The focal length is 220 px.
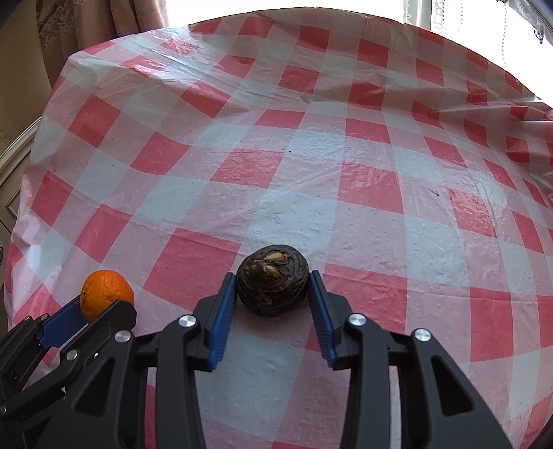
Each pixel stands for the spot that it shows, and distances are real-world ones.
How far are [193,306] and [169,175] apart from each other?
14.4cm

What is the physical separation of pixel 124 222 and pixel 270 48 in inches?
14.27

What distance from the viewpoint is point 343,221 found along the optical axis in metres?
0.157

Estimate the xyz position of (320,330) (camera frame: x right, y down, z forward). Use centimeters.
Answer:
(1.9, 4.5, 8.6)

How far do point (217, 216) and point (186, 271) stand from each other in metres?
0.050

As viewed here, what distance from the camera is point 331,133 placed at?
239 millimetres

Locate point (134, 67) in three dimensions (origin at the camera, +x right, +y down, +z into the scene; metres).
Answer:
(-0.188, -0.211, 0.198)

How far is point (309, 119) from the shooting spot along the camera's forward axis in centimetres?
26.4

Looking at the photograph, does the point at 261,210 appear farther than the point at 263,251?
Yes

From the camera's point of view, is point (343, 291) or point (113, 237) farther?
point (113, 237)

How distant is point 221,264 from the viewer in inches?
5.57

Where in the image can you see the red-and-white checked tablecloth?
(311,148)

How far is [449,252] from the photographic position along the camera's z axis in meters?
0.133

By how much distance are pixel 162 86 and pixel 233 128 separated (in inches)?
4.58

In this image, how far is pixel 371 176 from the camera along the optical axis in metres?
0.188

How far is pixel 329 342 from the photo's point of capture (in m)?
0.072

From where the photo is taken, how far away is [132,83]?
0.200 metres

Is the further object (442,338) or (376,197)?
(376,197)

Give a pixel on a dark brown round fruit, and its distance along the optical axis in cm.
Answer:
[272, 284], 10.7 cm
